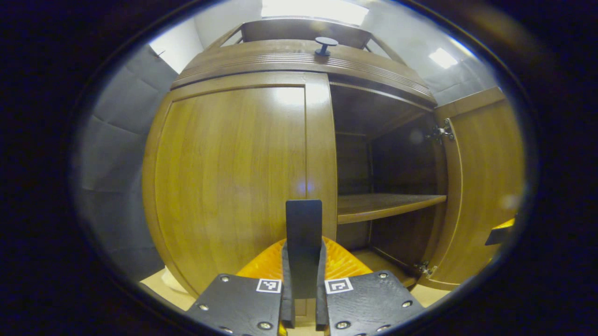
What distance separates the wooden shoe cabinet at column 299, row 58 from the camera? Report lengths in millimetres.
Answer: Depth: 197 millimetres.
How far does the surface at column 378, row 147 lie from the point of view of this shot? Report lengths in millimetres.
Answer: Looks like 543 millimetres.
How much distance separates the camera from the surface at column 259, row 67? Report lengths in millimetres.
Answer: Depth: 190 millimetres.
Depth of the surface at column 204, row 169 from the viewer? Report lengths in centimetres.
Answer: Around 16.8 centimetres.
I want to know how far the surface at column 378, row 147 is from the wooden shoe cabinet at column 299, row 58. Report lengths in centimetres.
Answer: Close to 49.1 centimetres.
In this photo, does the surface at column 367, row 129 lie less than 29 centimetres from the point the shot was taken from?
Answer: No
